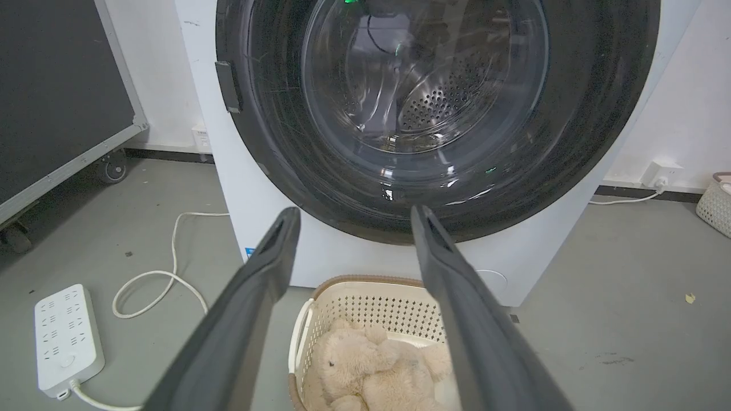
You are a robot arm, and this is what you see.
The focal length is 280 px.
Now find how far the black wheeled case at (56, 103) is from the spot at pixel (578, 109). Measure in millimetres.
1165
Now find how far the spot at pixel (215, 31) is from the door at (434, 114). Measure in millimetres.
302
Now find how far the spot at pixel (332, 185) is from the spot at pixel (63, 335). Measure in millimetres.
626
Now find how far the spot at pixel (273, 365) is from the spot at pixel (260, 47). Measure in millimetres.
533
